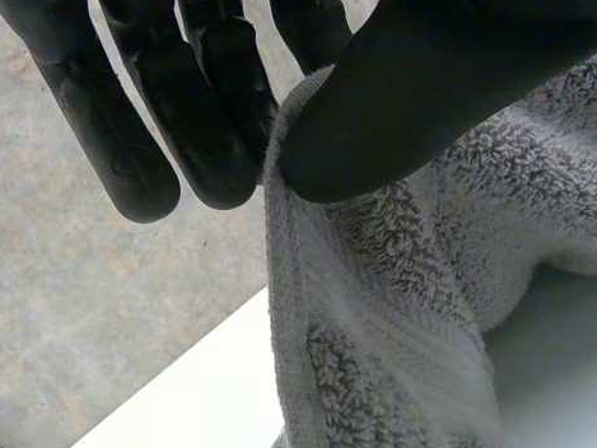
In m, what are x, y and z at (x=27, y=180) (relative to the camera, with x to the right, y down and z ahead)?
(-0.327, -0.053, 0.587)

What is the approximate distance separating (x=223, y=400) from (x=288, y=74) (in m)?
0.42

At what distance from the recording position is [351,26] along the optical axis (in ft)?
2.27

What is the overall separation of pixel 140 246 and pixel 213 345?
0.16 meters

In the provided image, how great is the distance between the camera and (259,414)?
43.7 cm

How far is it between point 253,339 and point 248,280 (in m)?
0.13

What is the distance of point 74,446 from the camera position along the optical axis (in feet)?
2.08

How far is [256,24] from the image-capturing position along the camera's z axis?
0.65 meters

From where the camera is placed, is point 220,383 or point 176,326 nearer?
point 220,383

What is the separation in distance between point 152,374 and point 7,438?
0.19 metres

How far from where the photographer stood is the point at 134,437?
0.55 meters

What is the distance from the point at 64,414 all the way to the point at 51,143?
1.137 feet

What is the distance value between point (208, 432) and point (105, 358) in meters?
0.25

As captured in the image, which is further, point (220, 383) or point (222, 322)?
point (222, 322)

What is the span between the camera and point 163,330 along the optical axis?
66.1 centimetres

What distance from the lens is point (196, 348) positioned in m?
0.66

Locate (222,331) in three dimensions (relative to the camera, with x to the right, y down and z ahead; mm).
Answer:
(-100, 141, 655)

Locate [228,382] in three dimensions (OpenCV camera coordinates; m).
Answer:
(-0.073, 0.165, 0.521)

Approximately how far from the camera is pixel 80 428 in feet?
2.11

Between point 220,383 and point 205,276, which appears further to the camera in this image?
point 205,276

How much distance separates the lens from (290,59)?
67.2 cm
